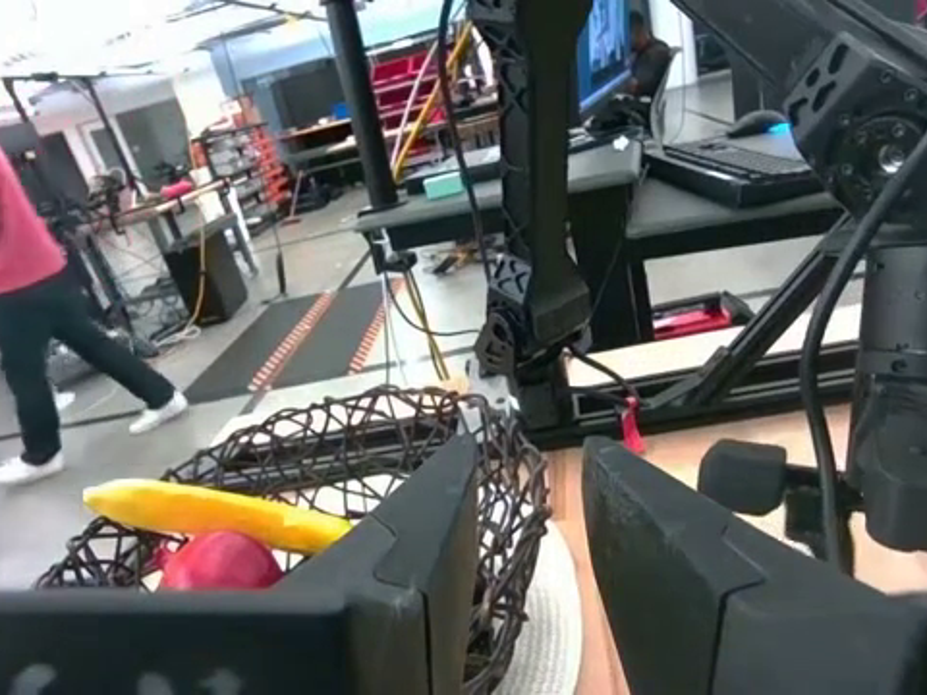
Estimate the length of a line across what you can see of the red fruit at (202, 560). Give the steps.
Physical span ≈ 7.2 cm
Opposite edges: (163, 560), (275, 560)
Span in the image = 275 − 163 = 112 px
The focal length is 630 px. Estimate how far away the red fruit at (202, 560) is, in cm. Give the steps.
Depth = focal length × physical span / span in the image = 630 × 7.2 / 112 = 40.5 cm
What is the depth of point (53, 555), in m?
2.160
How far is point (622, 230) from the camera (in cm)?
92.5
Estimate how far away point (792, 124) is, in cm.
27.3
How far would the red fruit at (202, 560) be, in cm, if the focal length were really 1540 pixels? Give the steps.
Depth = focal length × physical span / span in the image = 1540 × 7.2 / 112 = 99.0 cm
